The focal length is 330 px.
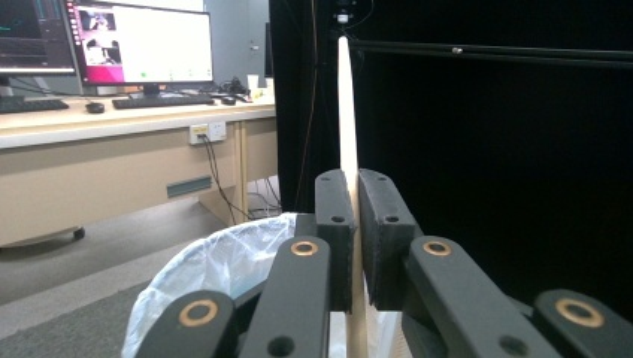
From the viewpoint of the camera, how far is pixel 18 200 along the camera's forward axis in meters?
1.125

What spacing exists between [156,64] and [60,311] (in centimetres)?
116.1

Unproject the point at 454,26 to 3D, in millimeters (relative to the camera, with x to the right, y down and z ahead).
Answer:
(437, -487, 1022)

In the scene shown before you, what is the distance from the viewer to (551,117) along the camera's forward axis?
2.888ft

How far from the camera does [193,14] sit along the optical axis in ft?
5.352

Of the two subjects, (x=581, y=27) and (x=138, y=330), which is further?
(x=581, y=27)

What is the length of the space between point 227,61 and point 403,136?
392.0 cm

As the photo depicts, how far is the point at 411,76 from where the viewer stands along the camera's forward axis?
3.862 ft

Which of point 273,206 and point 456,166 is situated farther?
point 273,206

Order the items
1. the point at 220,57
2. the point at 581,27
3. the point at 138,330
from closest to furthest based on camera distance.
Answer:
the point at 138,330, the point at 581,27, the point at 220,57

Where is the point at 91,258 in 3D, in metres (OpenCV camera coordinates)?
(-1.115, 0.394, 1.591)

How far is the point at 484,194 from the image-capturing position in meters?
1.067

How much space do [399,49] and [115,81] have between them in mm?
1293

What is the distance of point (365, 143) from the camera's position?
1417mm

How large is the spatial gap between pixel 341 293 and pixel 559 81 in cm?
103.8

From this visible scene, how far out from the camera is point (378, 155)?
137.8cm

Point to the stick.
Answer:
[345, 112]

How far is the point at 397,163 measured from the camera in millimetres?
1304
